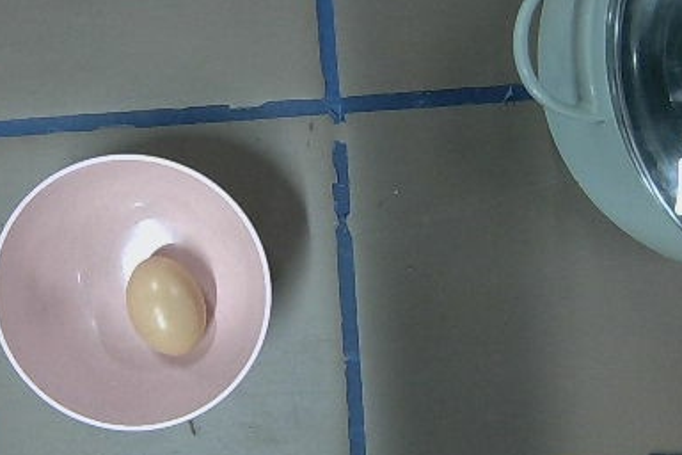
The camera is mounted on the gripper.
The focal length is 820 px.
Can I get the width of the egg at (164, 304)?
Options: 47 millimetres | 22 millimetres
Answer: 47 millimetres
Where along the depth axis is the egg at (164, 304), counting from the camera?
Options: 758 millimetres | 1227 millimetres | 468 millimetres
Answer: 468 millimetres
